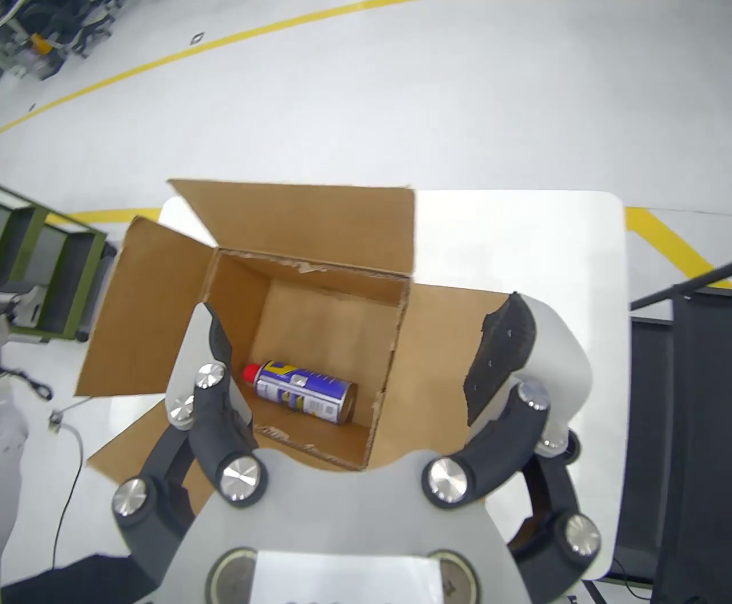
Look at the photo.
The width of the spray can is 2.5 inches.
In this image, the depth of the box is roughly 19.0 inches.
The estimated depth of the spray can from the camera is 16.7 inches.
